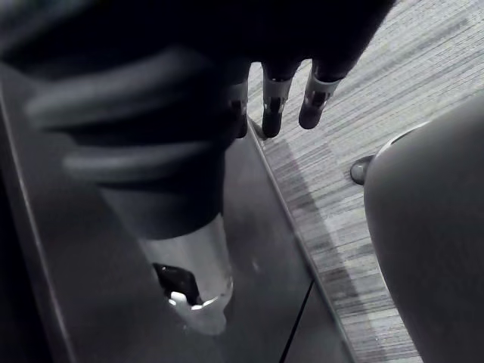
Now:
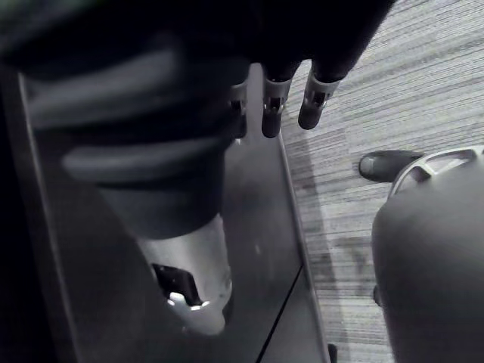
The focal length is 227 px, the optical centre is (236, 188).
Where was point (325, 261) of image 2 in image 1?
[342, 275]
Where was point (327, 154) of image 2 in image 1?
[317, 170]
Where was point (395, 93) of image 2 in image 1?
[366, 102]
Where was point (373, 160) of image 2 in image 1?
[362, 166]
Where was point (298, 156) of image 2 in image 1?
[291, 177]
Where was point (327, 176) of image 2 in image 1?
[322, 190]
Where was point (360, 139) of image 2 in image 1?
[345, 149]
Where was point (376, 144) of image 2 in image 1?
[361, 151]
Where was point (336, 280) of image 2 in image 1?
[358, 293]
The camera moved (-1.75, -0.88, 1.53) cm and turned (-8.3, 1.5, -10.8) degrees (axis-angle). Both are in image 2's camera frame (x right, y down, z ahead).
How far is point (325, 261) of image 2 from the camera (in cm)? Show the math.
Match in image 1: (342, 275)
Lens distortion: small
With the camera's turn undone = (342, 275) rotated by (8.3, -1.5, 10.8) degrees = (316, 255)
Disparity in x = 316 − 325 = -9 px, too small to triangulate
Depth ≈ 57.7 cm
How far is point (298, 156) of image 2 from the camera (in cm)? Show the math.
Match in image 1: (291, 177)
Lens distortion: small
With the camera's turn undone = (291, 177) rotated by (8.3, -1.5, 10.8) degrees = (290, 154)
Disparity in x = 290 − 298 = -8 px, too small to triangulate
Depth ≈ 59.5 cm
